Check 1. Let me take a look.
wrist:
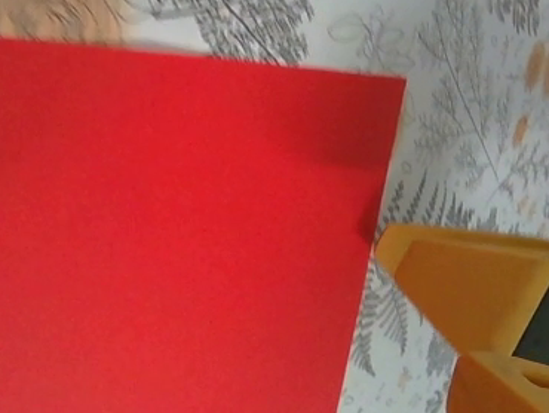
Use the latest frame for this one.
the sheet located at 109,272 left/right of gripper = left
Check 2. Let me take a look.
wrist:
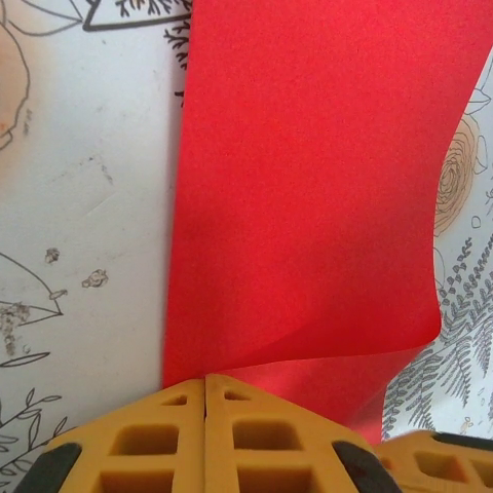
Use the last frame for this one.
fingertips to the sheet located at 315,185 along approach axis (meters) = 0.022
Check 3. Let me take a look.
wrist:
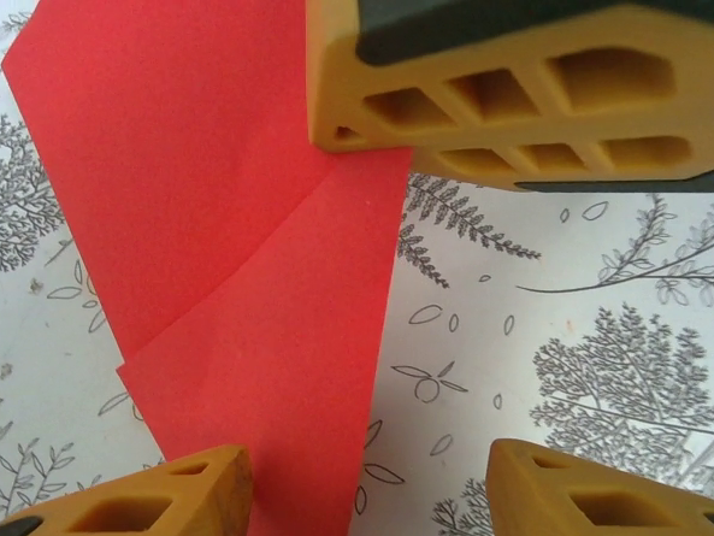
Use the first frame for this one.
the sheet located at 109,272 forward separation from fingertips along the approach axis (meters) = 0.049
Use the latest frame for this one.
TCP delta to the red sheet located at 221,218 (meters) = left 0.034 / up 0.040 / forward 0.035
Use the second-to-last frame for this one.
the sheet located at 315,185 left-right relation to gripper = right
